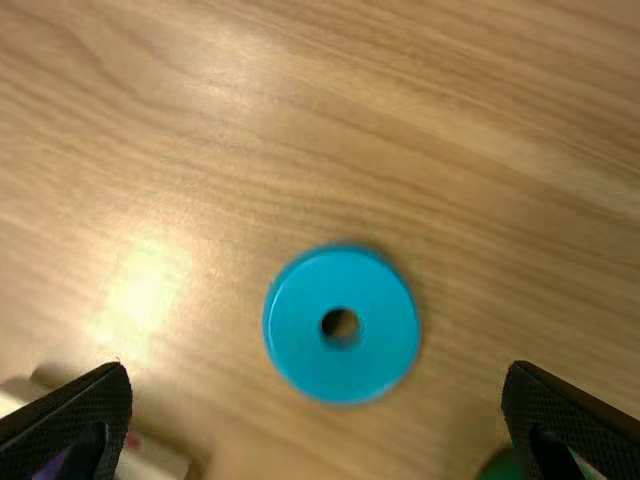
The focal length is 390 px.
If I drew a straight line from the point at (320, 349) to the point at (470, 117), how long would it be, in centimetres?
11.4 cm
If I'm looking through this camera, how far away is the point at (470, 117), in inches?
6.4 in
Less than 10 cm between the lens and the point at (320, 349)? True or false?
false
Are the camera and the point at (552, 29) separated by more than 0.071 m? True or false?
true
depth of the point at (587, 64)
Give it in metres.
0.162 m
